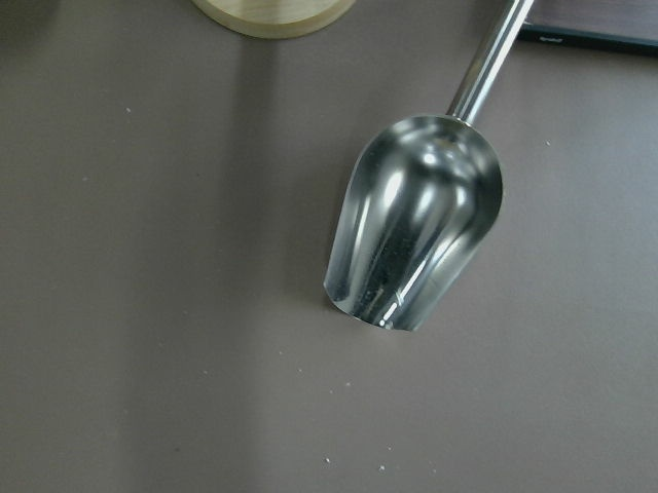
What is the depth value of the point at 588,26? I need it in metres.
About 0.336 metres

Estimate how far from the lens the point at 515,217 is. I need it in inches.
About 13.5 inches

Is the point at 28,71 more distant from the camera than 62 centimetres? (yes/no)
No

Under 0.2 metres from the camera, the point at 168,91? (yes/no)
No

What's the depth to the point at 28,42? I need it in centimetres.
About 32.9 centimetres

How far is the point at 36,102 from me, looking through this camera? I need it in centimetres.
About 32.9 centimetres

